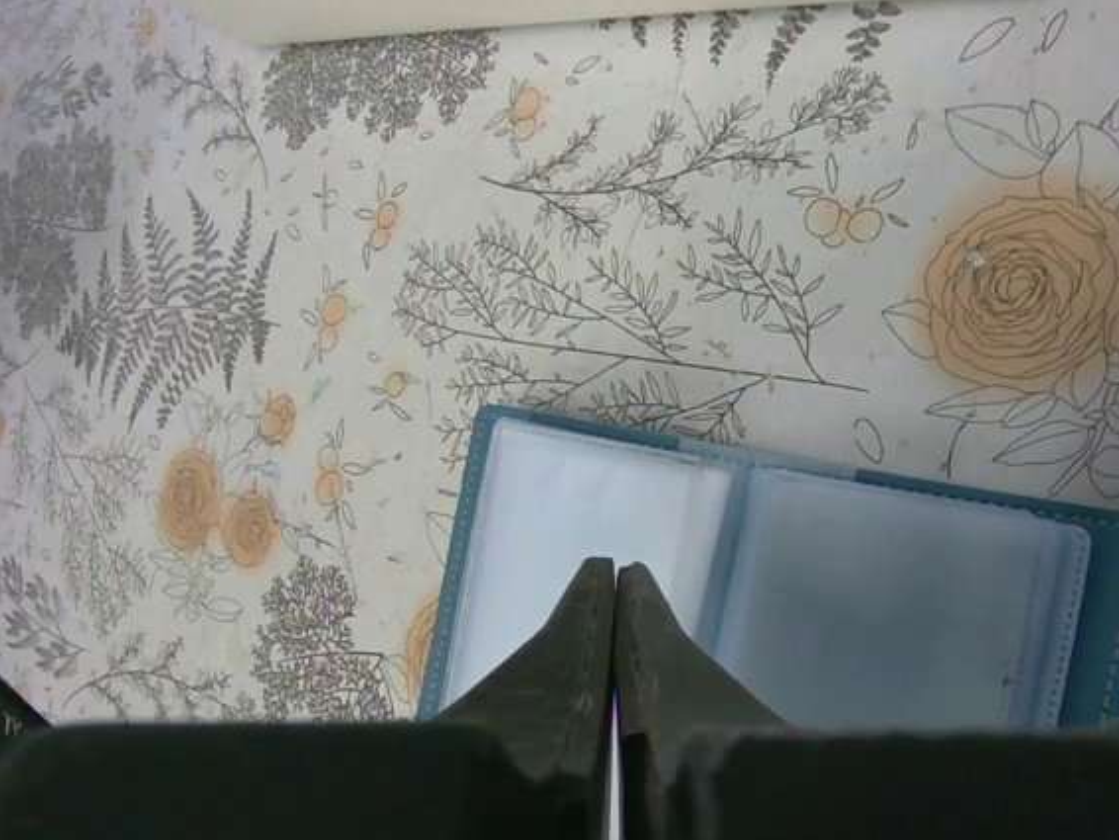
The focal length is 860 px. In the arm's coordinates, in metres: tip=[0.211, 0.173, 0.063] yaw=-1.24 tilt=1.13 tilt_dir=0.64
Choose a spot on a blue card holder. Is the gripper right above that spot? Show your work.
Blue card holder: pixel (825, 560)
Spot straight below the gripper: (734, 588)
Gap right in the picture ≈ 0.022 m
Gap up in the picture ≈ 0.005 m
Picture right, in the arm's axes = (cos(yaw), sin(yaw)) = (cos(-1.24), sin(-1.24)) = (0.325, -0.946)
Picture up, in the arm's axes = (-sin(yaw), cos(yaw)) = (0.946, 0.325)
Move = gap right × picture right + gap up × picture up = 0.022 × (0.325, -0.946) + 0.005 × (0.946, 0.325) = (0.012, -0.019) m
Target = tip + move = (0.211, 0.173) + (0.012, -0.019) = (0.223, 0.154) m
Distance to move = √(0.012² + (-0.019)²) = 0.022 m
Lined up (within 0.02 m)? 0.022 ≥ 0.02, so no
